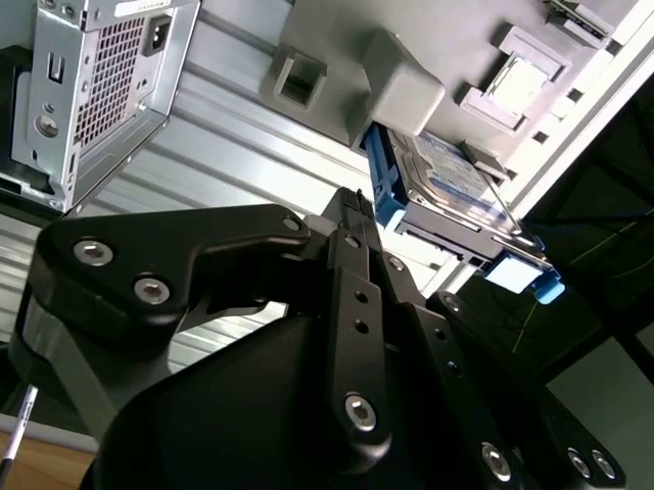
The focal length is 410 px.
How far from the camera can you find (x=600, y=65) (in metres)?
0.316

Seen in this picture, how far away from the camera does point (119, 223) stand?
0.082 metres

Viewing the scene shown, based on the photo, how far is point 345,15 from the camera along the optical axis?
0.963 feet

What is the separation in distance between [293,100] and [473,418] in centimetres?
26.0

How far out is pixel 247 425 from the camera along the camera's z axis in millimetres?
62

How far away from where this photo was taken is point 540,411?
0.293ft

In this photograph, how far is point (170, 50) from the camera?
298 millimetres

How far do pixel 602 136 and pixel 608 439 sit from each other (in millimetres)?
1146

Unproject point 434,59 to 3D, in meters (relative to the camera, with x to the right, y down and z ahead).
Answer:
(0.083, -0.140, 0.307)

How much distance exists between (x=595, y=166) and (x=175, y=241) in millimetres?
1429

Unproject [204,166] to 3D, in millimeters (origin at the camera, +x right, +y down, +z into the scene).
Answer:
(-110, -69, 367)

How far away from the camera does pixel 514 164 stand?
365 mm

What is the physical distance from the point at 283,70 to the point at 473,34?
144 mm

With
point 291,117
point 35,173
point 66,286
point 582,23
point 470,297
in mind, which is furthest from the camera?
point 470,297

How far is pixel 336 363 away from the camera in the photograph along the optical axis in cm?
7.1

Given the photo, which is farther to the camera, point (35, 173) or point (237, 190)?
point (237, 190)

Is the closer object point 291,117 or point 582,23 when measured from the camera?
point 582,23

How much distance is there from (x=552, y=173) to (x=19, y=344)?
0.404 meters

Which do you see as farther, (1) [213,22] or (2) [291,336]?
(1) [213,22]

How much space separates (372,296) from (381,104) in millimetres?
122

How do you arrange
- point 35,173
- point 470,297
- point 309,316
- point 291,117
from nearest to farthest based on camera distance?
point 309,316
point 35,173
point 291,117
point 470,297

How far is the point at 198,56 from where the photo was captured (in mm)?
314

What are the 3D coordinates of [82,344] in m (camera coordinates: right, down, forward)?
(-0.042, 0.017, 0.069)
